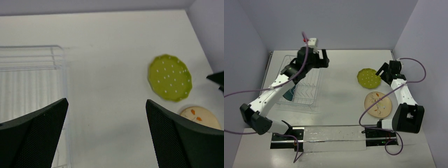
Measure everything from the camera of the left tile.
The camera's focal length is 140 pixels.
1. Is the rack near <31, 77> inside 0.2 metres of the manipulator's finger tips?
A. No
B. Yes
A. No
